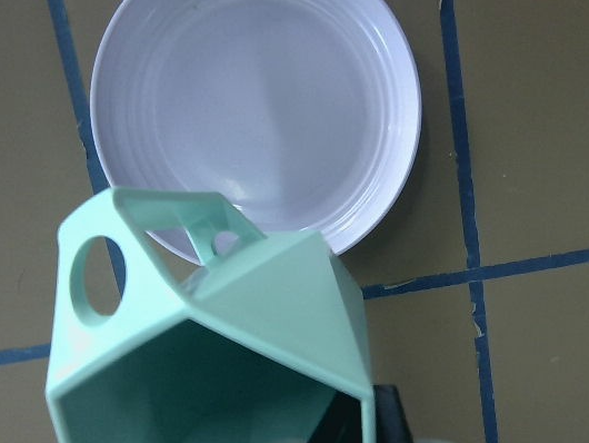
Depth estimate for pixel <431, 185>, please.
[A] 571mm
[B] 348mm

[B] 348mm

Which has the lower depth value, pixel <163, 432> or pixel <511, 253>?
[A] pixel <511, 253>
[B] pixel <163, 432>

[B] pixel <163, 432>

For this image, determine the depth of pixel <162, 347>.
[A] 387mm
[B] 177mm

[B] 177mm

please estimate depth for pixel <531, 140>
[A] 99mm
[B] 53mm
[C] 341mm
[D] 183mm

[C] 341mm

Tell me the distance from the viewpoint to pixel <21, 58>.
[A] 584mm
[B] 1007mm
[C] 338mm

[C] 338mm

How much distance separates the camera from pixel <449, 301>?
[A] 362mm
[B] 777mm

[A] 362mm

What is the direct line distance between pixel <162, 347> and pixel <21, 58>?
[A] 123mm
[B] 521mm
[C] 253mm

[C] 253mm

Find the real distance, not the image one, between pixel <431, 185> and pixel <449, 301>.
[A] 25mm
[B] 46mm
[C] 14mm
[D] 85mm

[D] 85mm

